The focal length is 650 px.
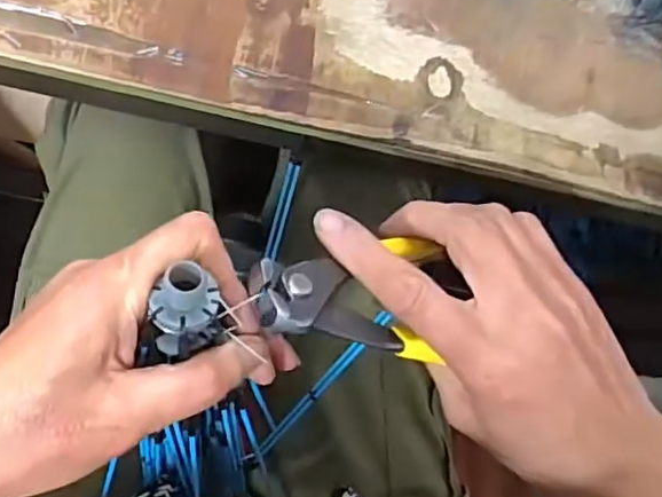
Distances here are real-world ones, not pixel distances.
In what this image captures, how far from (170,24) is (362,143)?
0.12m

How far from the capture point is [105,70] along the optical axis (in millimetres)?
328

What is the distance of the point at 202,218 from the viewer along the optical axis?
234mm

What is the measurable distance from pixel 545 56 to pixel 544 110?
0.111 ft

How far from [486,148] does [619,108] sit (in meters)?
0.09

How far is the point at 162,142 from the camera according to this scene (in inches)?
16.15

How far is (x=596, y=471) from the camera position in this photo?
0.885 feet

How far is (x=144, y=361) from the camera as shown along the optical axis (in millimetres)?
232

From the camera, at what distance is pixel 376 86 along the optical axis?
0.36 metres

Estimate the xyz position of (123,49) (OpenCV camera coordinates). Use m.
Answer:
(-0.111, -0.105, 0.332)

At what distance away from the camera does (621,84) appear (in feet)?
1.31

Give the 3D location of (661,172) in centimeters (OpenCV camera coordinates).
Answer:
(18.8, -4.5, 39.5)

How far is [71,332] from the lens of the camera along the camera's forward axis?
8.09 inches

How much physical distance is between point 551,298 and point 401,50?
176mm

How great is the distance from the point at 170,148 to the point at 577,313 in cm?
26.5

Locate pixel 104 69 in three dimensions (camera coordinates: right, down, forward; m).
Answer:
(-0.119, -0.094, 0.328)

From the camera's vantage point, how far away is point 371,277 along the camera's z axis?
25.0 cm
